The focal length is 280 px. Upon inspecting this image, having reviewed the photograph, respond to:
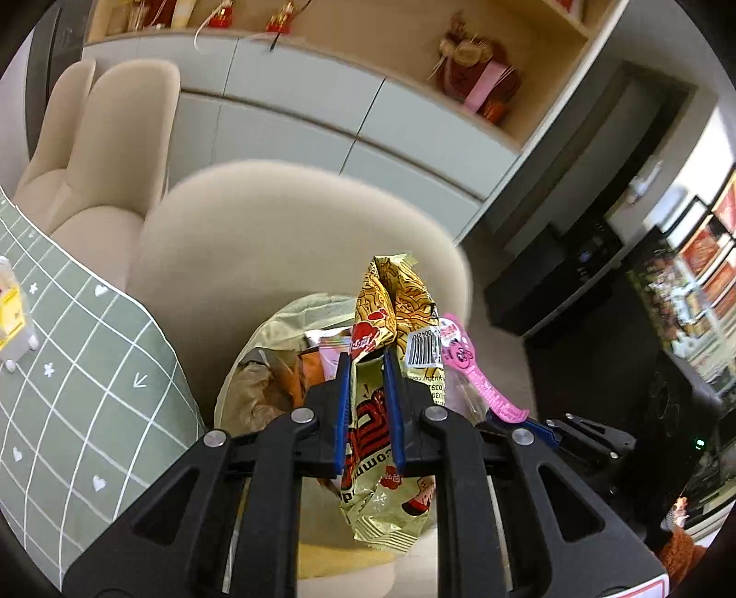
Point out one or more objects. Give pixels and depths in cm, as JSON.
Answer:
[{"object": "gold wrapper", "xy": [392, 322], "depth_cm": 11.7}]

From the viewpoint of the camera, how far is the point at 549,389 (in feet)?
4.628

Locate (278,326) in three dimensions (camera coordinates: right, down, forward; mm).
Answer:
(-70, 26, 219)

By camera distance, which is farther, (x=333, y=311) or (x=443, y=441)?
(x=333, y=311)

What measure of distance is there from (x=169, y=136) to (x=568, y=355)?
6.828 feet

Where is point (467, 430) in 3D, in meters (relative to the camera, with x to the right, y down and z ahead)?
(0.028, 0.038, 0.068)

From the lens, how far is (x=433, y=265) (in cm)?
28.1

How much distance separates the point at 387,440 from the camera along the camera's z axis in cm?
9.6

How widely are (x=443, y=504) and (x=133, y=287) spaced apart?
0.928 ft

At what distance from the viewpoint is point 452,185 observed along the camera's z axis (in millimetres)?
741

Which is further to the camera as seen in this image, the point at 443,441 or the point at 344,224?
the point at 344,224

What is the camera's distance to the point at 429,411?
0.076 m

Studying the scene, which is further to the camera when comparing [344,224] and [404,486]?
[344,224]

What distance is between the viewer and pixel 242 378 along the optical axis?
16.7 cm

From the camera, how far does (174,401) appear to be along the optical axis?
18.2cm

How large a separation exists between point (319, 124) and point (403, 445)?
771 millimetres

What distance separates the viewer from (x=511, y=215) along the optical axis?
2.255 metres

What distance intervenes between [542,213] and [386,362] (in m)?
2.691
